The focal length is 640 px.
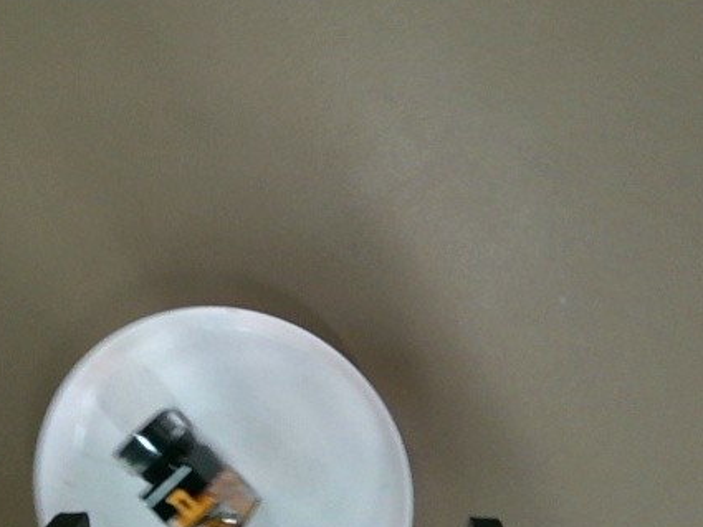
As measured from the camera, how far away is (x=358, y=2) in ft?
0.999

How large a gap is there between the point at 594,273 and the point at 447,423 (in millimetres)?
99

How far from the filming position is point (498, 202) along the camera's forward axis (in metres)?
0.303

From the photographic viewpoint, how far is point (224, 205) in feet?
1.021

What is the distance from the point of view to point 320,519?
306mm

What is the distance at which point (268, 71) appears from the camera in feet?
1.011

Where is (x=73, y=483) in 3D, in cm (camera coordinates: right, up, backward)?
(-14.0, -11.1, -31.1)

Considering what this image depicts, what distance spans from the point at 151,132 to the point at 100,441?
0.156 m

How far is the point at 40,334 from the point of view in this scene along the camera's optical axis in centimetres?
31.9

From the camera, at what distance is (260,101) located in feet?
1.013

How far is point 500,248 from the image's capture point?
0.304 meters

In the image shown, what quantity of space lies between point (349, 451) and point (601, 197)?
16.7cm

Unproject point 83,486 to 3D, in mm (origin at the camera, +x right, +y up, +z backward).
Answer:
(-136, -113, -312)

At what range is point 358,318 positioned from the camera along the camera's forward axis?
1.014 feet

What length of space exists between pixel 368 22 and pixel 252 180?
9.1 cm

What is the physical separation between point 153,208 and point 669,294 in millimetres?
248

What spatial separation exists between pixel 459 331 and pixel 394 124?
4.02 inches

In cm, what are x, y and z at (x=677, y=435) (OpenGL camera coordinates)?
(15.3, -8.1, -30.1)
